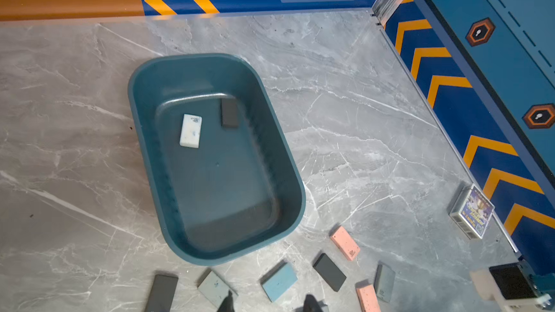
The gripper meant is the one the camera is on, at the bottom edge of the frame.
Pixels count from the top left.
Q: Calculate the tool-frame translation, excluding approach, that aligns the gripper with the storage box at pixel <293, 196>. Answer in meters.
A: You'd move 0.029 meters right and 0.051 meters down.
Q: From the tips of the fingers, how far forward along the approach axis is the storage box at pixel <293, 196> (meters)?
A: About 0.182 meters along the axis.
